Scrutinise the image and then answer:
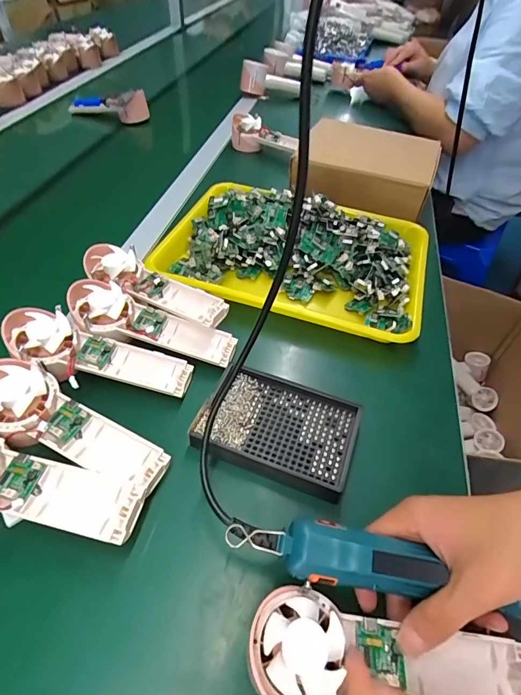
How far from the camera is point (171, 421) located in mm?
363

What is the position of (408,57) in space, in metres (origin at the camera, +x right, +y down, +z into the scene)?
(0.359, -0.702, 0.944)

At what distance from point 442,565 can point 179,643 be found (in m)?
0.183

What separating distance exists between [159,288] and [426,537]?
344 millimetres

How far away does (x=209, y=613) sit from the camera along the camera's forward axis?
277mm

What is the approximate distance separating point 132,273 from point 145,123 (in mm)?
538

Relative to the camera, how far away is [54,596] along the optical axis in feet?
0.917

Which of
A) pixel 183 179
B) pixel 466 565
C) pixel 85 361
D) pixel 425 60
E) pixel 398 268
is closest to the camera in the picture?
pixel 466 565

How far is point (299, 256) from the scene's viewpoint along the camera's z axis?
1.647 ft

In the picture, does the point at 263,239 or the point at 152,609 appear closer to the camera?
the point at 152,609

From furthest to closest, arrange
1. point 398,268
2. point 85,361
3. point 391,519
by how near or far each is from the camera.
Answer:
point 398,268, point 85,361, point 391,519

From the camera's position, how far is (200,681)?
0.246m

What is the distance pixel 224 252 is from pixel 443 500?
0.360 meters

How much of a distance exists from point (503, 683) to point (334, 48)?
1.328 metres

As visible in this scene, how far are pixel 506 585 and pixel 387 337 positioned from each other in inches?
9.83

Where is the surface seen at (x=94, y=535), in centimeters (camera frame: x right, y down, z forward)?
(-11.6, 13.0, 27.1)

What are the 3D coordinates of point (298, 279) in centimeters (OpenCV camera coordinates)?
(4.8, -8.5, 48.8)

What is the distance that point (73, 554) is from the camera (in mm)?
295

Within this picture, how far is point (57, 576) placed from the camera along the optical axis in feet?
0.939

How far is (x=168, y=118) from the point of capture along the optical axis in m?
1.487

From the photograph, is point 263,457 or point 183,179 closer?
point 263,457

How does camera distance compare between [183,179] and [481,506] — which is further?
[183,179]

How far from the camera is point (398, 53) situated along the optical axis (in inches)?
38.23
